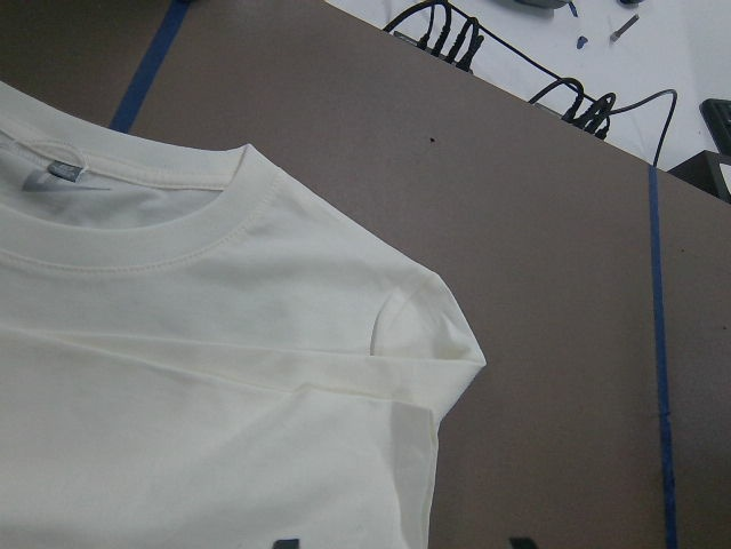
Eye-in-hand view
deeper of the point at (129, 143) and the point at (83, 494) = point at (129, 143)
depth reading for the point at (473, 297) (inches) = 13.7
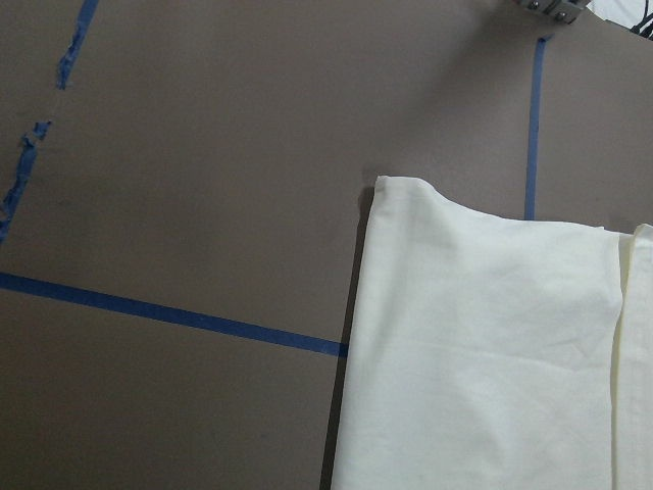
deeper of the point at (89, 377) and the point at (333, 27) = point at (333, 27)
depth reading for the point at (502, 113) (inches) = 17.6
